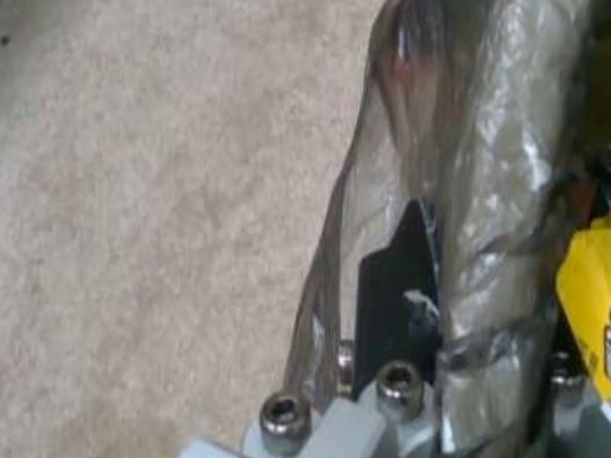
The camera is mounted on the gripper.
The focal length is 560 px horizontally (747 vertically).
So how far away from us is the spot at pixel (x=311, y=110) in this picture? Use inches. Roughly 21.6in from the viewpoint.
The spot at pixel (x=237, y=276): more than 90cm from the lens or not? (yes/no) no
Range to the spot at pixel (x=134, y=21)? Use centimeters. The camera is 64.1cm from the spot at pixel (x=134, y=21).
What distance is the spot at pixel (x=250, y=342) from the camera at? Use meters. The spot at pixel (x=250, y=342) sits about 0.444m away.
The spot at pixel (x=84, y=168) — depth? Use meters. Its depth is about 0.550m.
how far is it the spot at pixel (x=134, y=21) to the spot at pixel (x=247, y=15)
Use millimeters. Around 124mm.
